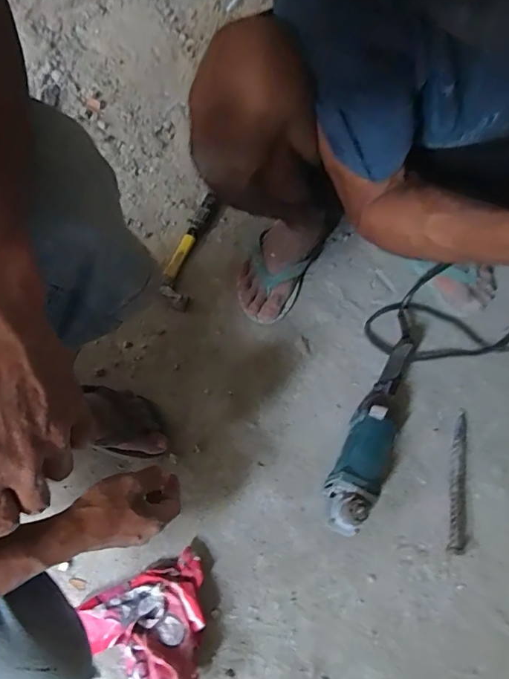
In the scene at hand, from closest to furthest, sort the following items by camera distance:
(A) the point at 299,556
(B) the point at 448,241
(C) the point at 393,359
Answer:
(B) the point at 448,241
(A) the point at 299,556
(C) the point at 393,359

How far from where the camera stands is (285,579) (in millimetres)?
642

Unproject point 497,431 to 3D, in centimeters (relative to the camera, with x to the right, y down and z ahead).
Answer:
(37.7, 16.5, 80.9)

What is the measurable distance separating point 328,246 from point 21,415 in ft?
2.53

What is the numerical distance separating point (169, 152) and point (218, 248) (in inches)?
9.34

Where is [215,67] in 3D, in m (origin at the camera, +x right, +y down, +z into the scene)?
(-0.042, -0.215, 0.463)

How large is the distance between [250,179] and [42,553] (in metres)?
0.40

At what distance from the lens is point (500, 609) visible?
2.220ft

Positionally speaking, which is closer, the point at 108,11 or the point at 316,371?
the point at 316,371

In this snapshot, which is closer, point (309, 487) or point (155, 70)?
point (309, 487)

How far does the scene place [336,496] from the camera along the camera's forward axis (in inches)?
25.66

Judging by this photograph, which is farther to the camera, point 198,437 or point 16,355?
point 198,437

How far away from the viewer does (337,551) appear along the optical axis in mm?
671

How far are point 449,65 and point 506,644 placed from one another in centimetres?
70.9

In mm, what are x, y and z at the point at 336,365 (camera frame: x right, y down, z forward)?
(126, 58, 811)

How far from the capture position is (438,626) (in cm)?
65.2

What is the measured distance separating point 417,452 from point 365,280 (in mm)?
313

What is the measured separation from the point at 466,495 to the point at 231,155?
0.60 meters

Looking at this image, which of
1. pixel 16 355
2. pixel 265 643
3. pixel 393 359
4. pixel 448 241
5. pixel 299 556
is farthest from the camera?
pixel 393 359

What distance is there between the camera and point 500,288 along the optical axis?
90.9 cm

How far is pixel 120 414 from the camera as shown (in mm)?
671

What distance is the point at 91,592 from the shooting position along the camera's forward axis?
1.909ft

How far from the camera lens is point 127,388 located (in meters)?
0.73
